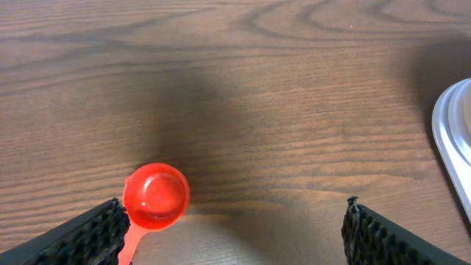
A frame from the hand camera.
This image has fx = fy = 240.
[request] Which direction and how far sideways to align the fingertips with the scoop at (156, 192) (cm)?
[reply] The lateral move that lines the hand up with the scoop at (156, 192) is 8.8 cm left.
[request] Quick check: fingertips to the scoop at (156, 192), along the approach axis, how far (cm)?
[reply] The fingertips would draw even with the scoop at (156, 192) after a forward move of 13.6 cm.
